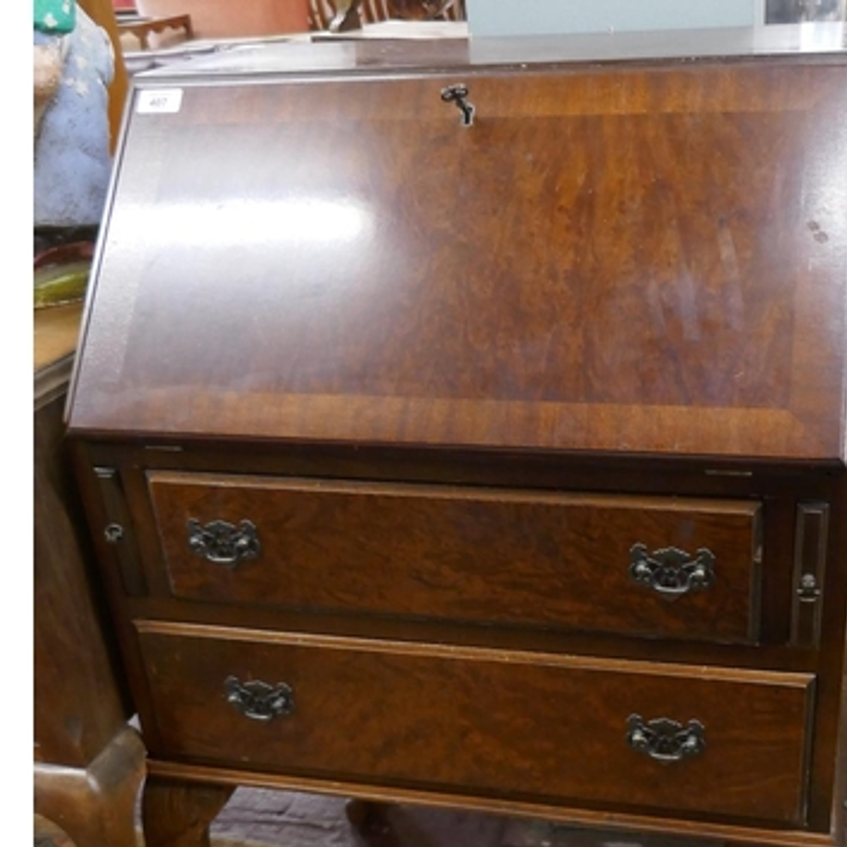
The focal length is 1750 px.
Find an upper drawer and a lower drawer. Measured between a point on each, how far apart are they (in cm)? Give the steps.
Upper drawer: at (466, 554), depth: about 168.1 cm
Lower drawer: at (485, 719), depth: about 177.5 cm
Gap across the image: about 16.6 cm
Depth gap = 177.5 - 168.1 = 9.4 cm
Total distance = sqrt(gap across the image^2 + depth gap^2) = sqrt(16.6^2 + 9.4^2) = 19.1 cm
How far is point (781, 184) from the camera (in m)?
1.595
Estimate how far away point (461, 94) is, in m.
1.677
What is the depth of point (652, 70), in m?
1.653
